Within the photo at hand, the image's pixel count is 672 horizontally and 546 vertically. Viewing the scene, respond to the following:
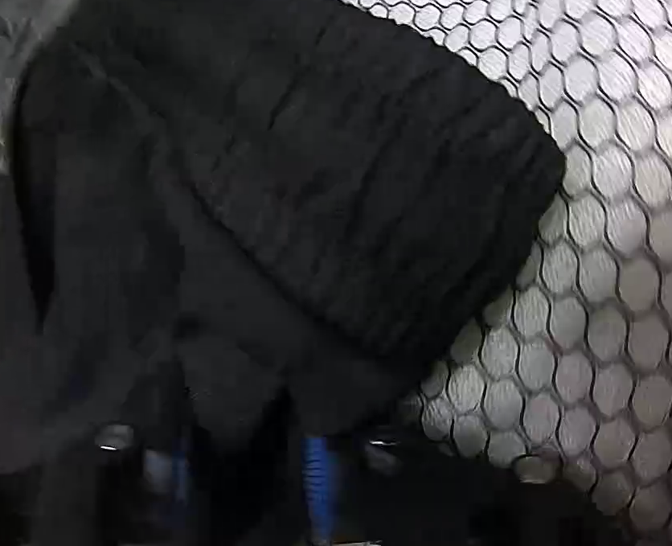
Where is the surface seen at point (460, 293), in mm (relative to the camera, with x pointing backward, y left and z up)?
(-106, -27, -5)

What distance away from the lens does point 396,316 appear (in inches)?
4.28

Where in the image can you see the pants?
(305, 181)

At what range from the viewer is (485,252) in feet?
0.34

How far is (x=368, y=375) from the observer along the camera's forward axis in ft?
0.36

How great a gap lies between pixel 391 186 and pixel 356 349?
37 mm

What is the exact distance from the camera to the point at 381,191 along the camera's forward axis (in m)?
0.10

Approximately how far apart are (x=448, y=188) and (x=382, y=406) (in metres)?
0.05

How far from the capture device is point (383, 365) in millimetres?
111

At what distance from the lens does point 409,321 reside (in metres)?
0.11

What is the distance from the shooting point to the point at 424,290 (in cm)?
10.6

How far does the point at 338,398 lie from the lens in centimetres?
10.6

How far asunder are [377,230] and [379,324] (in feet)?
0.07

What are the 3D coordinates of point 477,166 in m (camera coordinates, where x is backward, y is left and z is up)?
(-0.101, -0.031, 0.022)
